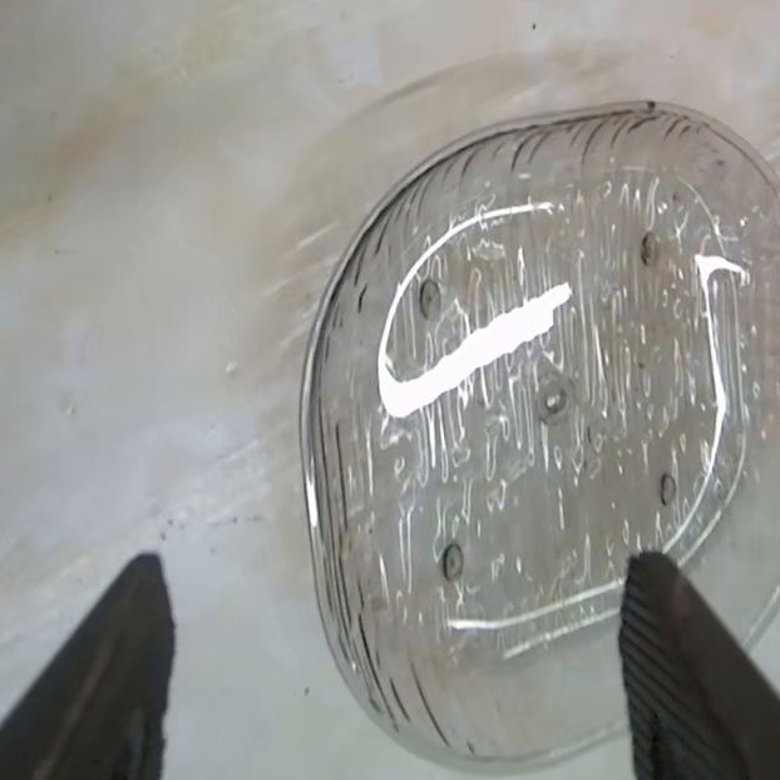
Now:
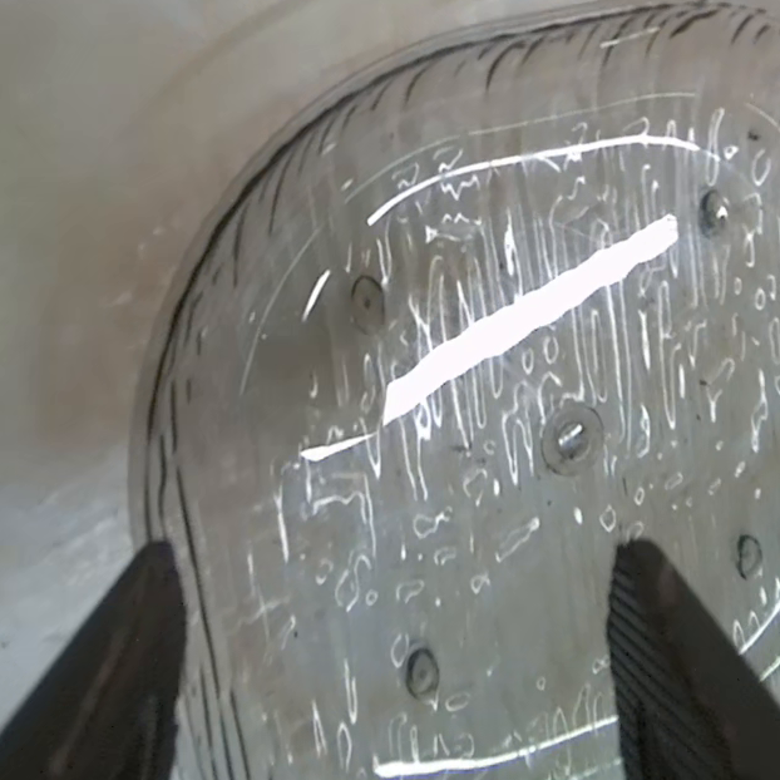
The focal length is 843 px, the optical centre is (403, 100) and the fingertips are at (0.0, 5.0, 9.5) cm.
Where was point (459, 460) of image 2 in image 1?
[481, 411]
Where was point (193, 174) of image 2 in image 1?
[327, 207]
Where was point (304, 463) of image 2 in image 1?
[383, 409]
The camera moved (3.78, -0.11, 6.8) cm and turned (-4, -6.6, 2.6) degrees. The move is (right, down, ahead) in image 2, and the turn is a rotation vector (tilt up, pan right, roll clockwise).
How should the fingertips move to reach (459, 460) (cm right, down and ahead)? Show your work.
Match in image 1: (481, 411)
Lens distortion: small
Without the rotation = (481, 411) rotated by (4, 6.6, -2.6) degrees = (590, 345)
Parallax in x = 590 - 459 = 131 px
Pixels from centre = 590 - 403 = 187 px
Depth = (focal length * move right - pixels from centre * move ahead) / parallax = (843 * 3.78 - 187 * 6.8) / 131 = (3186.54 - 1271.6) / 131 = 1914.94 / 131 = 14.6 cm
Right of the camera ≈ 1.0 cm
Down from the camera ≈ 5.9 cm
Offset = (right, down, depth) - fingertips = (1.0, 5.9, 14.6) - (0.0, 5.0, 9.5) = (1.0, 0.9, 5.1) cm
Would the fingertips close on that exact spot? no
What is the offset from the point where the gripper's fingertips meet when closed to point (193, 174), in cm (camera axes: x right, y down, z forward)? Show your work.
Match in image 1: (327, 207)
Lens distortion: small
Without the rotation = (327, 207) rotated by (4, 6.6, -2.6) degrees = (428, 148)
Parallax in x = 428 - 193 = 235 px
Pixels from centre = 428 - 403 = 25 px
Depth = (focal length * move right - pixels from centre * move ahead) / parallax = (843 * 3.78 - 25 * 6.8) / 235 = (3186.54 - 170) / 235 = 3016.54 / 235 = 12.8 cm
Right of the camera = (x - centre x) * depth / focal length = (193 - 403) * 12.8 / 843 = -3.2 cm
Down from the camera = (y - centre y) * depth / focal length = (174 - 100) * 12.8 / 843 = 1.1 cm
Offset = (right, down, depth) - fingertips = (-3.2, 1.1, 12.8) - (0.0, 5.0, 9.5) = (-3.2, -3.9, 3.3) cm
Would the fingertips close on that exact spot? no
